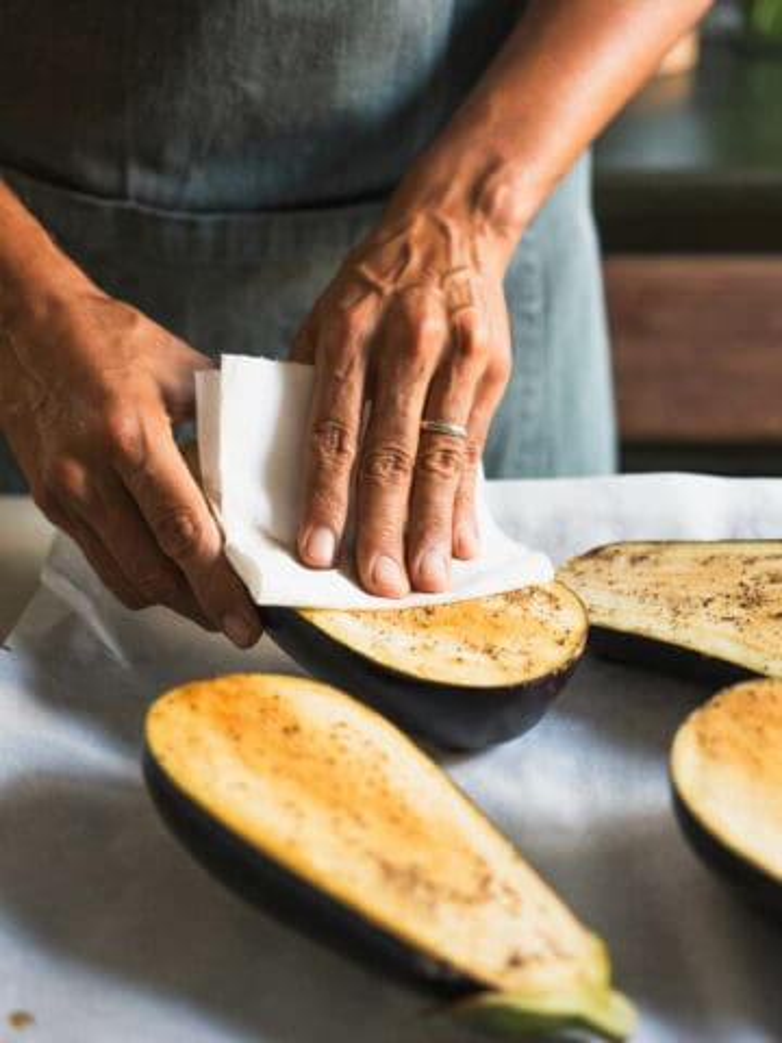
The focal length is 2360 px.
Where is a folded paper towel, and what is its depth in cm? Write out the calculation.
Position in the image: (274, 494)
Edge pixels: (200, 424), (465, 598)
Apparent size = √((465 − 200)² + (598 − 424)²) = 317 px
Real size ≈ 10.5 cm
Distance from the camera = focal length × real size ÷ apparent size = 2360 × 10.5 ÷ 317 = 78.2 cm
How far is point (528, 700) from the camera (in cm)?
73.6
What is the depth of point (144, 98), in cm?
90.4
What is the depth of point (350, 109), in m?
0.919
